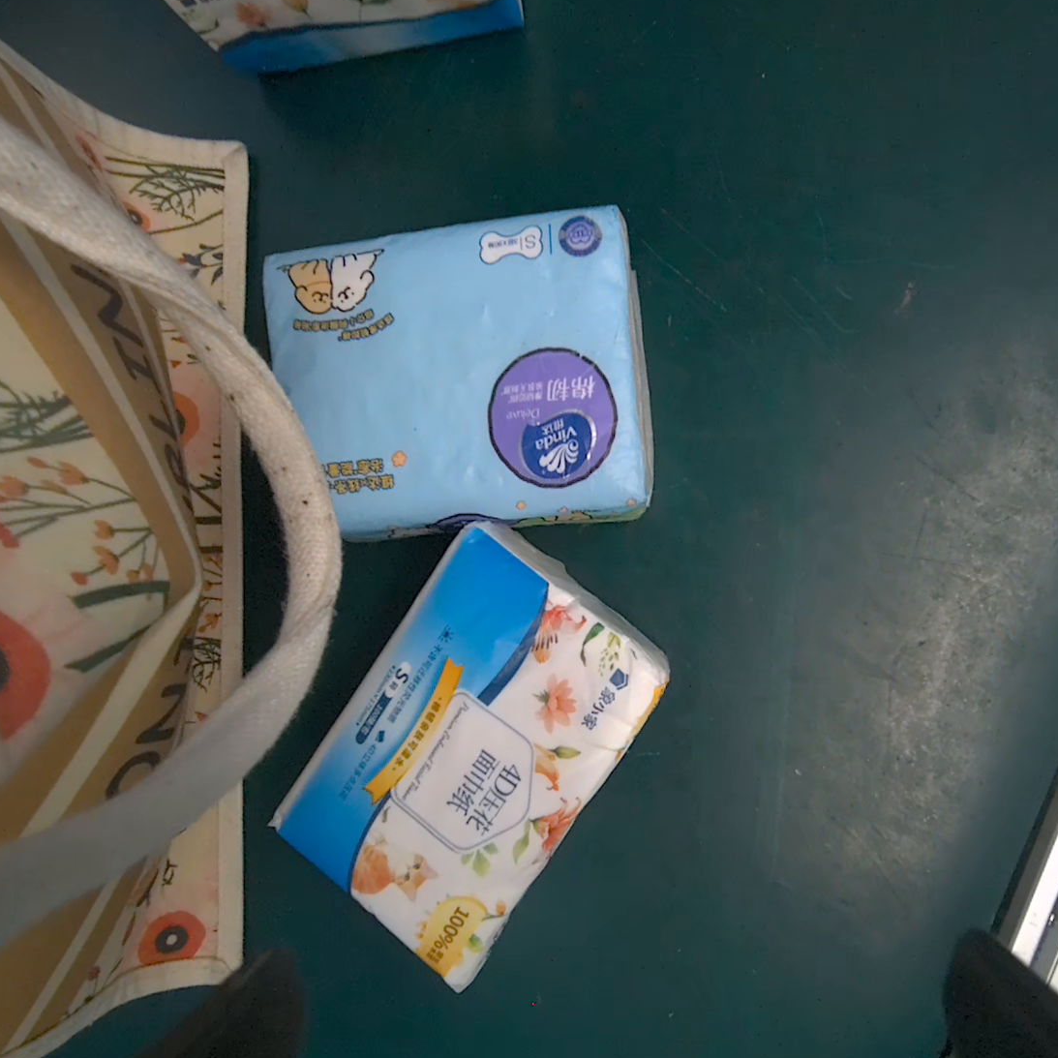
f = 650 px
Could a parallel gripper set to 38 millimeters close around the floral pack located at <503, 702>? no
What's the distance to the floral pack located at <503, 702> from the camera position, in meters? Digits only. 0.215
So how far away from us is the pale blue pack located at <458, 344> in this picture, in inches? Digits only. 9.2
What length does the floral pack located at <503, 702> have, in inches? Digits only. 4.9
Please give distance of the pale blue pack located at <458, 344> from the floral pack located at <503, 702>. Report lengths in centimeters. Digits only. 12.0
